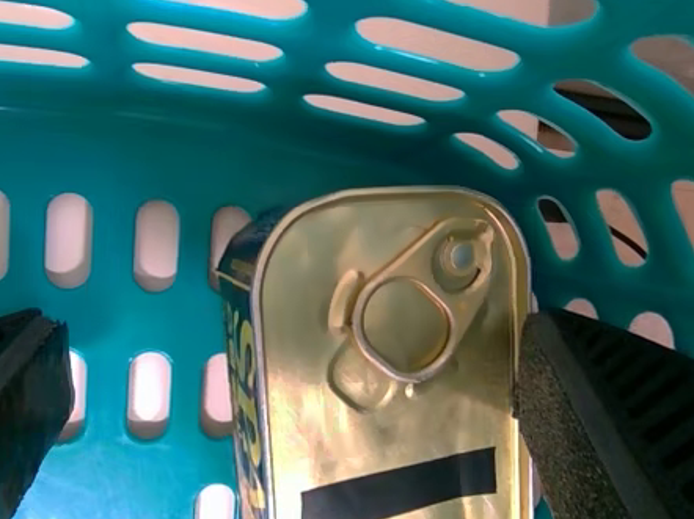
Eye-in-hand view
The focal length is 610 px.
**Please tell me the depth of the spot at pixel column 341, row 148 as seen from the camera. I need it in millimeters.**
around 151 mm

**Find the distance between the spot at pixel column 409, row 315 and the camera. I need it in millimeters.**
around 109 mm

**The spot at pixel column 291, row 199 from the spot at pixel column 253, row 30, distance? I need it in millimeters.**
around 51 mm

